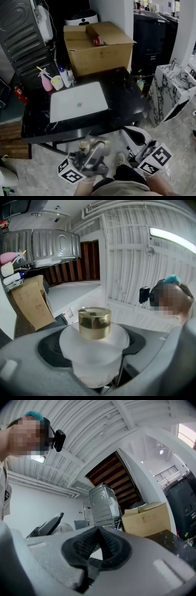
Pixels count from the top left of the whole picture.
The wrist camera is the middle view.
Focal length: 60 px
camera-nearest of the surface at 102,261 and the surface at 46,276 = The surface at 102,261
camera-nearest of the surface at 120,315 and the surface at 102,282 = The surface at 102,282
distance camera to the surface at 59,252 = 0.6 metres
Euclidean the surface at 46,276–the surface at 120,315 = 3.6 metres
closer to camera (the surface at 114,316 vs the surface at 82,278) = The surface at 82,278
